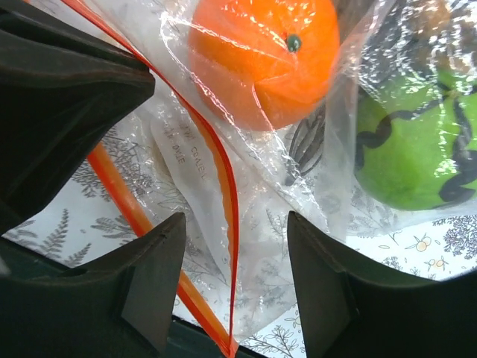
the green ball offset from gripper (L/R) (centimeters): 8.8 right
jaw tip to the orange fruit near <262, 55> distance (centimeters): 7.8
